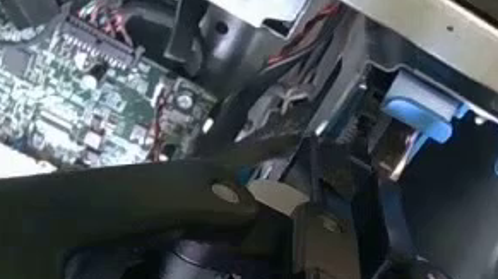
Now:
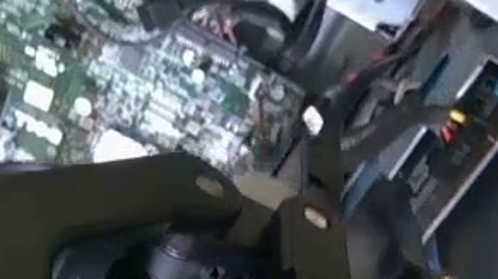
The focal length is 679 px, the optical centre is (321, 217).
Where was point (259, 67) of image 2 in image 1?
[162, 71]
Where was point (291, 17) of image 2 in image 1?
hidden
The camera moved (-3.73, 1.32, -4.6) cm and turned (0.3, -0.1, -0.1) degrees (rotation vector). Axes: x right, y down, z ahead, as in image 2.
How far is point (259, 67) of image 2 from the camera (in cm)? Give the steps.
Match in image 1: (162, 71)
Lens distortion: small
Without the rotation = (162, 71) rotated by (-0.3, 0.1, 0.1) degrees = (164, 74)
Disparity in x = 164 − 259 = -95 px
Pixels from centre = 164 − 321 = -157 px
Depth = (focal length × move right − pixels from centre × move ahead) ÷ disparity = (679 × (-3.73) − (-157) × (-4.6)) ÷ (-95) = (-2532.67 − 722.2) ÷ (-95) = -3254.87 ÷ (-95) = 34.3 cm
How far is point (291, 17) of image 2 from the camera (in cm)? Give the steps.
Match in image 1: hidden, so can't triangulate
Depth by eye ≈ 33.4 cm
